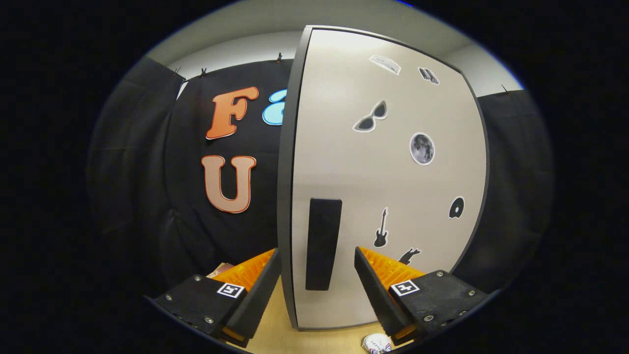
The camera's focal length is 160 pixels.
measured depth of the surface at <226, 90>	57.6 cm
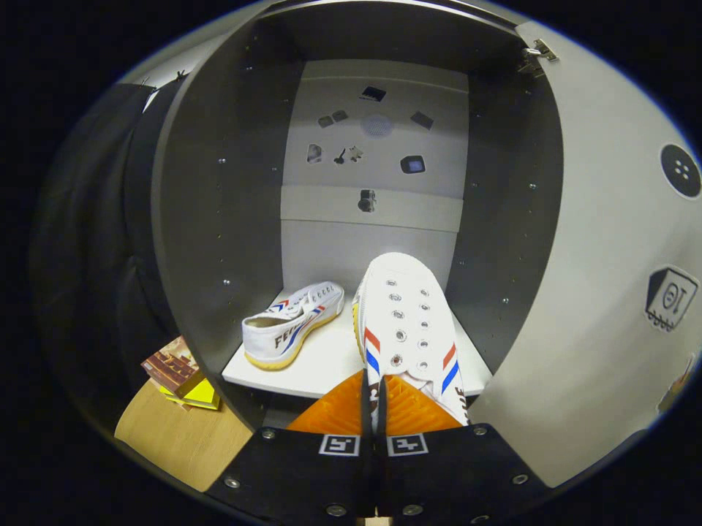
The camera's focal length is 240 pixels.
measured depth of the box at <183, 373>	40.3 cm
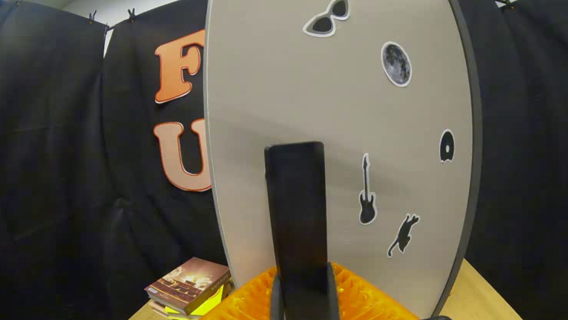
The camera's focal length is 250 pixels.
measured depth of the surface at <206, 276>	61.7 cm
